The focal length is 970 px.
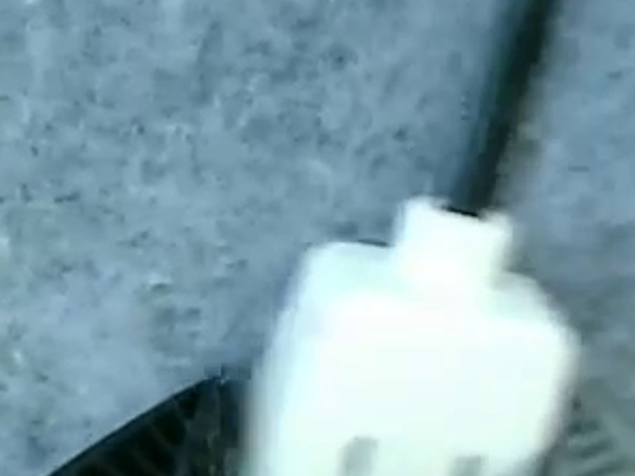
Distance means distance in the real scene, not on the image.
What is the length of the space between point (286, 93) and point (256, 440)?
39 mm

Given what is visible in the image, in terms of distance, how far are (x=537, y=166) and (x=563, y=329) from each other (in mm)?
18

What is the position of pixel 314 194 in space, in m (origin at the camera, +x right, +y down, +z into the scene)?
(0.000, -0.005, 0.105)

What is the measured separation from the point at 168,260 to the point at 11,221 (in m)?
0.018

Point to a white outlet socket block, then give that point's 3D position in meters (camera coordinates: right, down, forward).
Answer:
(391,468), at (0.008, 0.024, 0.102)

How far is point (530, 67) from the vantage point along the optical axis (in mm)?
101

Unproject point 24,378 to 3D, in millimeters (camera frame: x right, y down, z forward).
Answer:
(-35, 17, 113)

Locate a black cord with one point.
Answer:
(528, 1)

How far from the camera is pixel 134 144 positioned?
0.102m

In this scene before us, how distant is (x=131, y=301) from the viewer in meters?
0.110

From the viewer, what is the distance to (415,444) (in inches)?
3.98

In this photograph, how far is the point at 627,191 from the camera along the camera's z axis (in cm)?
10.7

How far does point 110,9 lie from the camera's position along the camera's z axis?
9.7cm

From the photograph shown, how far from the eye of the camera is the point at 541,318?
0.321 feet

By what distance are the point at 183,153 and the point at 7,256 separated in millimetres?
23

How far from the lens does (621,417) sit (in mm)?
118
